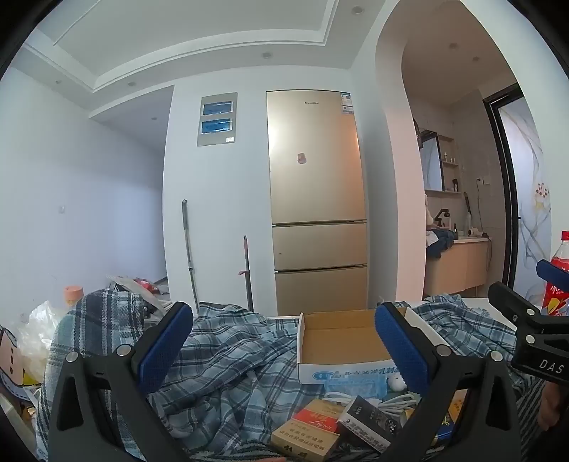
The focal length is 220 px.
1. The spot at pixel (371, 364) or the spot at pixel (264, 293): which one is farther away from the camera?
the spot at pixel (264, 293)
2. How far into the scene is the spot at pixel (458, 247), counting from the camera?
about 1.22 metres
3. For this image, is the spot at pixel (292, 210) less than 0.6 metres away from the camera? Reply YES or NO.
NO
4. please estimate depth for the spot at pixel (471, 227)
about 1.50 metres
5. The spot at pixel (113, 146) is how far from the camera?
about 2.13 metres
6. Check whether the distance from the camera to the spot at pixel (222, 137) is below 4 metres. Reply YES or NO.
YES
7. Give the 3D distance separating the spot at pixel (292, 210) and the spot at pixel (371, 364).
about 0.95 metres
